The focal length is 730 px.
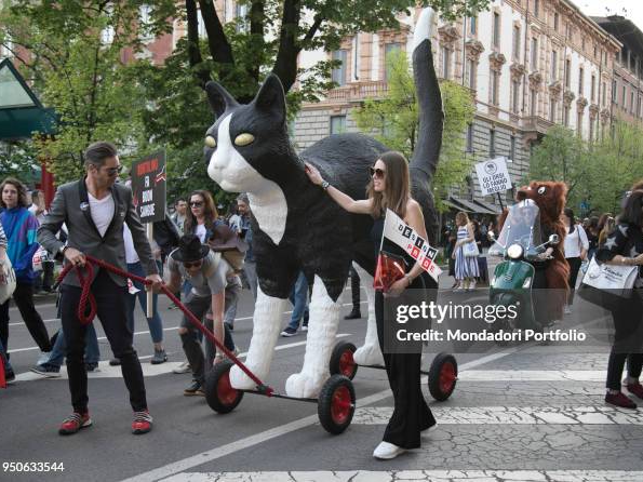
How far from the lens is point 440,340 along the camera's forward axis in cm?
551

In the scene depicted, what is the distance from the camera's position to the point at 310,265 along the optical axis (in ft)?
17.2

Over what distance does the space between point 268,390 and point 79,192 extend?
190 centimetres

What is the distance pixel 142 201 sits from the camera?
304 inches

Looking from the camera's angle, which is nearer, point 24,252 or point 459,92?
point 24,252

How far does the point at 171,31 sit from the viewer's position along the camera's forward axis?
59.7 ft

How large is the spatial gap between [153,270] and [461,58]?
126 feet

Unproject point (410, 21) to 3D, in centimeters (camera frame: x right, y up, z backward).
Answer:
(450, 1116, -3720)

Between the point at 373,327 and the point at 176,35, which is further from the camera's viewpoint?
the point at 176,35

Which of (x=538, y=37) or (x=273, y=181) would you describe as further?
(x=538, y=37)

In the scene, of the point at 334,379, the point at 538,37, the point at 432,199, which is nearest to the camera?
the point at 334,379

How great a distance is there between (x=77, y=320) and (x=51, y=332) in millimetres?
5249

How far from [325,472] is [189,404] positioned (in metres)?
2.01

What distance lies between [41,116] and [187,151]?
9302 mm

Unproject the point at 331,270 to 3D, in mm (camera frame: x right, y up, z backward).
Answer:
(69, -211, -5219)

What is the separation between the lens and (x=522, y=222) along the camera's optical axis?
901 cm

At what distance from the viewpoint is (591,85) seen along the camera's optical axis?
6067cm

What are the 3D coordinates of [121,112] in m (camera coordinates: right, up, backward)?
(-5.62, 3.60, -20.65)

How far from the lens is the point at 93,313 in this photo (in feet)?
16.1

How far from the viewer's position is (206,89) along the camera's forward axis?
533cm

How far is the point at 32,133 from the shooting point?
1645 centimetres

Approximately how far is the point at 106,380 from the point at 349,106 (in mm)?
32199

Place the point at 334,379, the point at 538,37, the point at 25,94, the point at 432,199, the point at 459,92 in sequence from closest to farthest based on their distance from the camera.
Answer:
1. the point at 334,379
2. the point at 432,199
3. the point at 25,94
4. the point at 459,92
5. the point at 538,37
